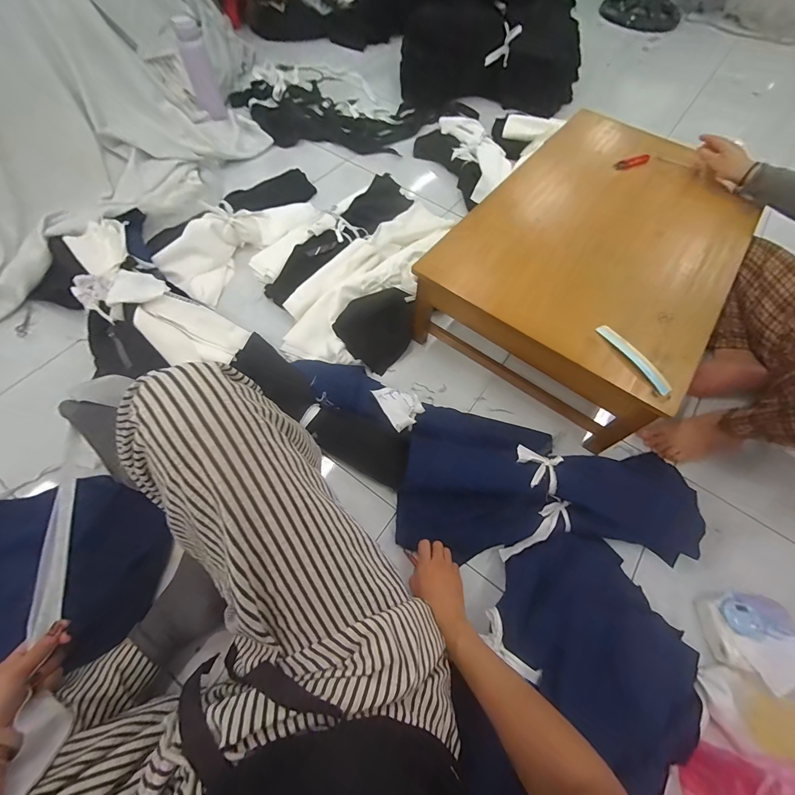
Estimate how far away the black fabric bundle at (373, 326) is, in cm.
83.1
